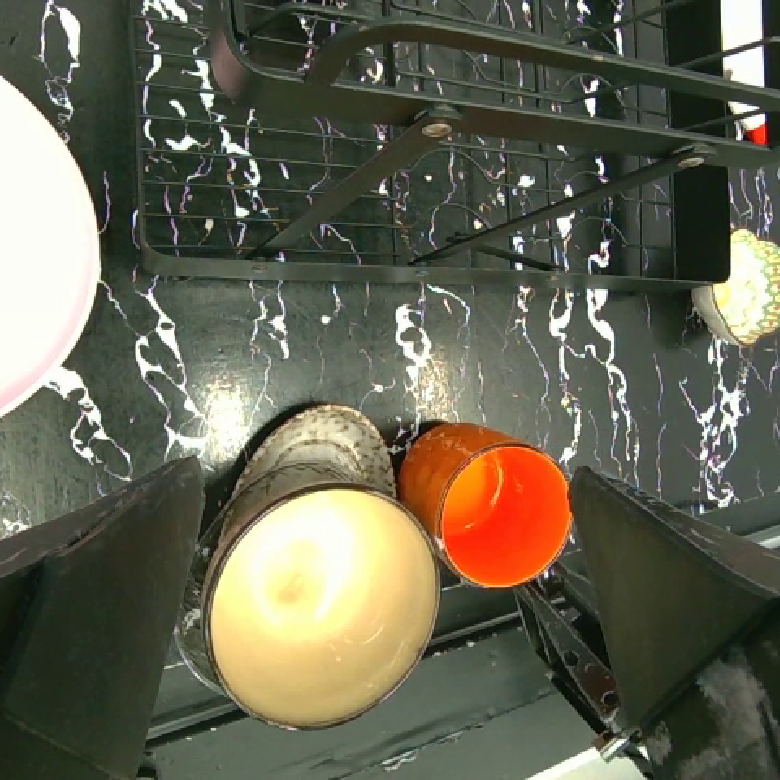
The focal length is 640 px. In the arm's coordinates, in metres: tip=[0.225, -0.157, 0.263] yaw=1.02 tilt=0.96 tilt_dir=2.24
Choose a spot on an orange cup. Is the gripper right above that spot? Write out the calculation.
Orange cup: pixel (485, 491)
Where the gripper would land: (204, 429)
Offset right in the image ~ 0.183 m
Offset up in the image ~ -0.042 m
Image right, in the arm's axes = (cos(yaw), sin(yaw)) = (cos(1.02), sin(1.02)) = (0.523, 0.852)
Image up, in the arm's axes = (-sin(yaw), cos(yaw)) = (-0.852, 0.523)
Move = offset right * image right + offset up * image up = 0.183 * (0.523, 0.852) + (-0.042) * (-0.852, 0.523) = (0.131, 0.134) m
New position = tip + move = (0.225, -0.157) + (0.131, 0.134) = (0.356, -0.023) m
Distance to move = sqrt(0.131**2 + 0.134**2) = 0.187 m
Lined up (within 0.02 m)? 0.187 >= 0.02, so no
